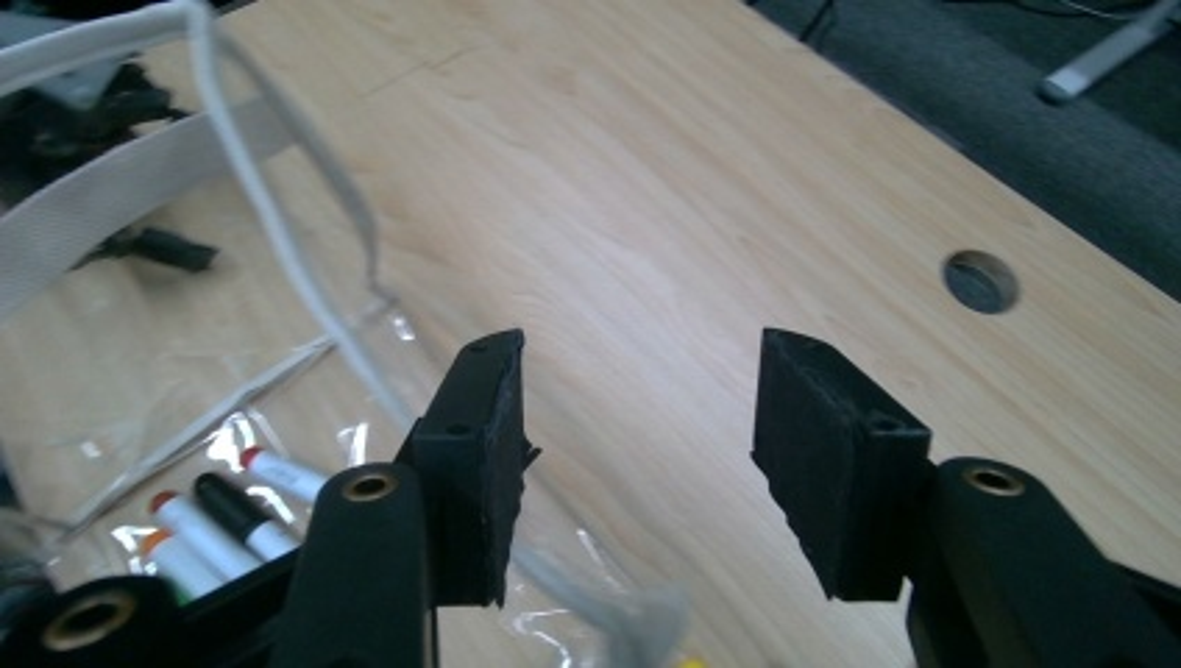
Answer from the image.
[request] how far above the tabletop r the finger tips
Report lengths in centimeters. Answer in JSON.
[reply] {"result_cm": 22.2}
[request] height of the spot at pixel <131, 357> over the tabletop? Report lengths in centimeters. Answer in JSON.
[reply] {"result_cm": 0.0}
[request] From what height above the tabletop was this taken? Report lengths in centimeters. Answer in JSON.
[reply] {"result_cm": 32.5}
